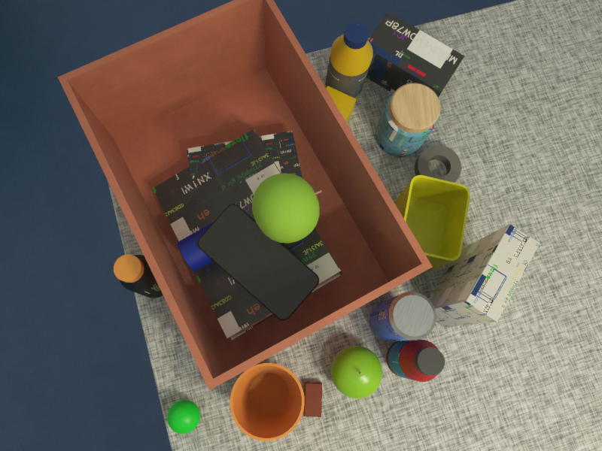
The phone seen at (258,262) has a depth from the camera of 60.9 cm.
The jar seen at (407,119) has a depth from the camera of 65.9 cm.
The block seen at (312,399) has a depth from the camera of 66.1 cm.
The bottle seen at (350,60) has a depth from the camera of 66.4 cm.
The spot at (168,252) has a depth from the camera of 68.0 cm.
